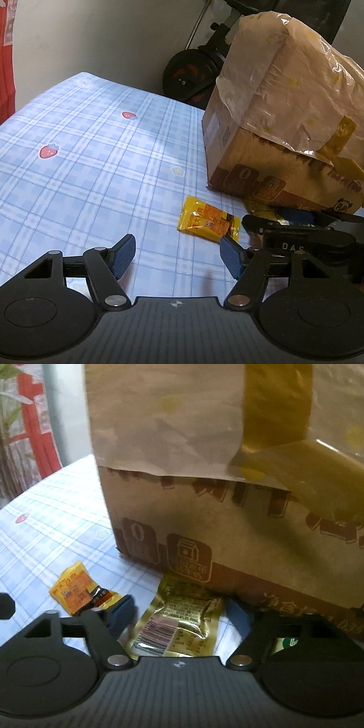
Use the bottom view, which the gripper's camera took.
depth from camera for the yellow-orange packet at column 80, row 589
That's 16 centimetres.

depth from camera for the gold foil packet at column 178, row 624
That's 14 centimetres.

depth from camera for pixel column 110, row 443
That's 12 centimetres.

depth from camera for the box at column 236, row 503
That's 11 centimetres.

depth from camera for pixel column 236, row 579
That's 14 centimetres.

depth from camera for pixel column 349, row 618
That's 11 centimetres.

